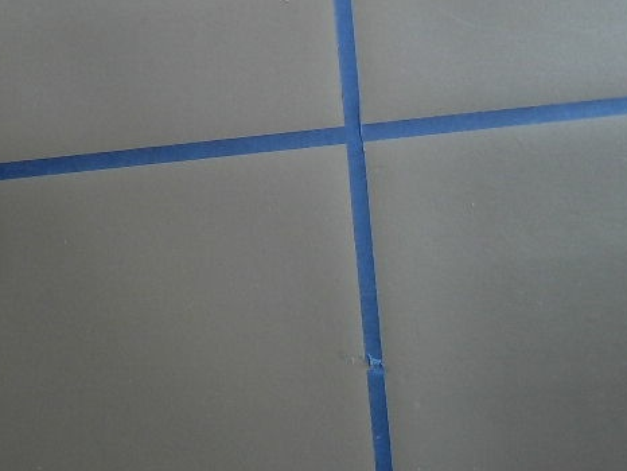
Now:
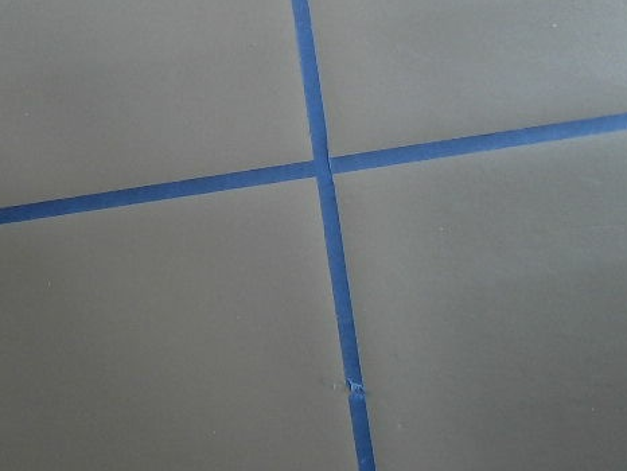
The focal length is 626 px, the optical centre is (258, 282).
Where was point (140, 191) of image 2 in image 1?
[162, 151]
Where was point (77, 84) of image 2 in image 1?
[99, 33]
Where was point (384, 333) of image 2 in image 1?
[407, 309]
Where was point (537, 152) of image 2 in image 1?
[578, 129]
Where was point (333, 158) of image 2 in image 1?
[364, 124]
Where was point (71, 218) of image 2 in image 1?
[89, 176]
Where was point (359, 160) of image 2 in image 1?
[392, 129]
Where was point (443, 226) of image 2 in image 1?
[475, 202]
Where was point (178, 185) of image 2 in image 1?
[201, 145]
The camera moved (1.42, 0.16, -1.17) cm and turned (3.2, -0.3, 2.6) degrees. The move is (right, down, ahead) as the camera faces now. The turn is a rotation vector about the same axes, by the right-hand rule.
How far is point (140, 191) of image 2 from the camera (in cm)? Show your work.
Match in image 1: (162, 151)
Lens distortion: small
Without the rotation = (162, 151) rotated by (-3.2, 0.3, -2.6) degrees = (161, 192)
Disparity in x = 161 − 140 = 21 px
Pixels from centre = 161 − 258 = -97 px
Depth = (focal length × move right − pixels from centre × move ahead) ÷ disparity = (626 × 1.42 − (-97) × (-1.17)) ÷ 21 = (888.92 − 113.49) ÷ 21 = 775.43 ÷ 21 = 36.9 cm
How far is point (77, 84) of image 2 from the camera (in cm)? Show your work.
Match in image 1: (99, 33)
Lens distortion: small
Without the rotation = (99, 33) rotated by (-3.2, 0.3, -2.6) degrees = (96, 80)
Disparity in x = 96 − 77 = 19 px
Pixels from centre = 96 − 258 = -162 px
Depth = (focal length × move right − pixels from centre × move ahead) ÷ disparity = (626 × 1.42 − (-162) × (-1.17)) ÷ 19 = (888.92 − 189.54) ÷ 19 = 699.38 ÷ 19 = 36.8 cm
